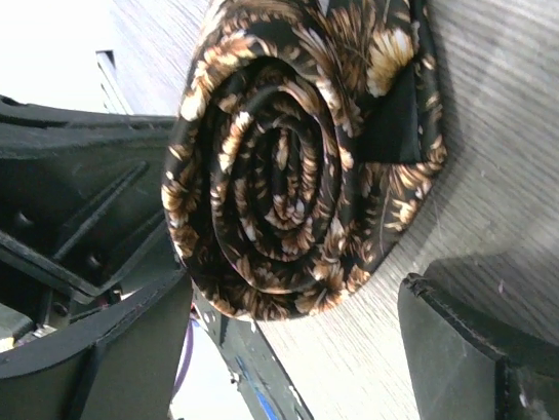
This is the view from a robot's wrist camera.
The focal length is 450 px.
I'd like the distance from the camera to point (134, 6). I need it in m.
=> 0.375 m.
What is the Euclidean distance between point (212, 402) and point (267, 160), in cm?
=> About 41.1 cm.
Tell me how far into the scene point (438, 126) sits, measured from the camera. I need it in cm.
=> Estimated at 11.6 cm.
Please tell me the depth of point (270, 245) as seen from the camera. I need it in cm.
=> It's about 14.8 cm away.
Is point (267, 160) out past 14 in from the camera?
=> no
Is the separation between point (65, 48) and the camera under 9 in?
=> no
